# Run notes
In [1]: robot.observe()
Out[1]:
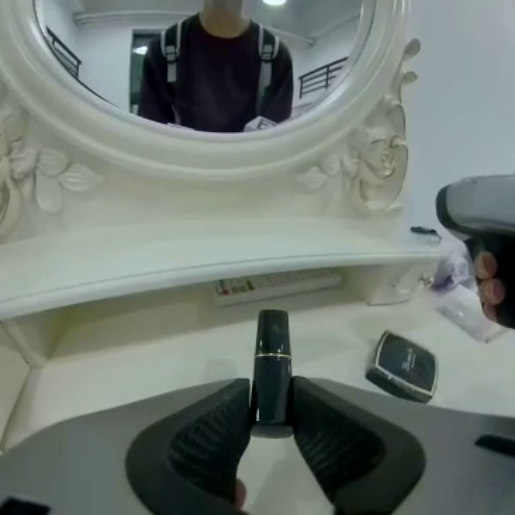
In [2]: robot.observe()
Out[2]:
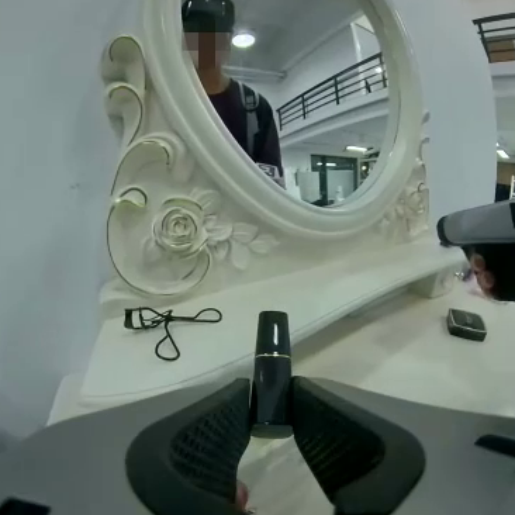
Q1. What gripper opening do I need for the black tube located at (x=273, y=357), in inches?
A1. 0.8

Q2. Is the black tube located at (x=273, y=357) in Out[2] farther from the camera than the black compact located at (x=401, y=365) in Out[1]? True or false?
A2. False

